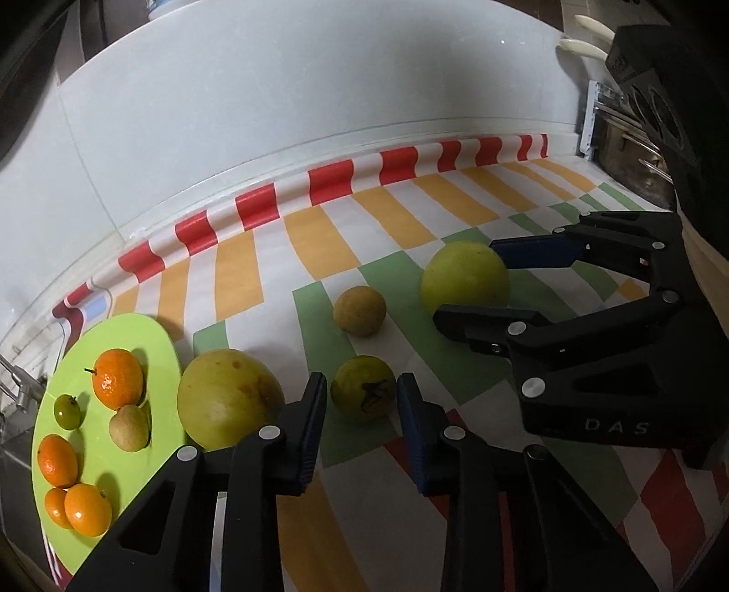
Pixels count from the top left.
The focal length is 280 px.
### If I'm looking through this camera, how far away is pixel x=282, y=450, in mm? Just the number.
72

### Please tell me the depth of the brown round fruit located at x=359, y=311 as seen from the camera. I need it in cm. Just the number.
14.5

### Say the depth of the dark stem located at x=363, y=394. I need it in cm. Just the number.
10.7

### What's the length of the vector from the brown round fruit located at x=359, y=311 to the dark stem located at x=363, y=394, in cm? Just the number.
5.0

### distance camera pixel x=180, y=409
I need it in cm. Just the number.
9.6

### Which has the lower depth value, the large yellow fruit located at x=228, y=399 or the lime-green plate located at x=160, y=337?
large yellow fruit

